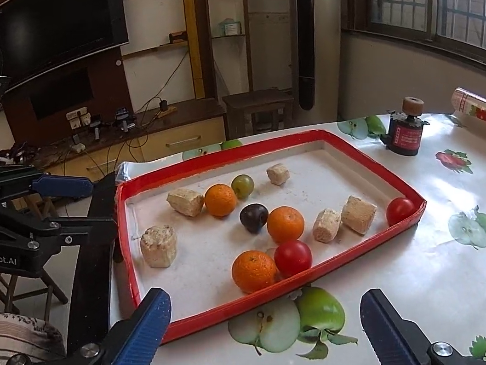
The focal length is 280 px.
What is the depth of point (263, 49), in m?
1.943
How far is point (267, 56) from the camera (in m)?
1.980
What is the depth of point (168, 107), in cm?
186.5
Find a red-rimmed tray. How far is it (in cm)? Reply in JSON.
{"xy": [329, 169], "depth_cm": 37.0}
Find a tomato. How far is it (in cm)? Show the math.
Location: (293, 256)
Edges: (276, 264), (310, 249)
Size in the image = √((310 - 276)² + (264 - 249)²) = 37 px
Real size ≈ 3.1 cm
Depth = focal length × real size / size in the image = 280 × 3.1 / 37 = 23.5 cm
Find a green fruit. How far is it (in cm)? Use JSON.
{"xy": [270, 327], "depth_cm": 21.0}
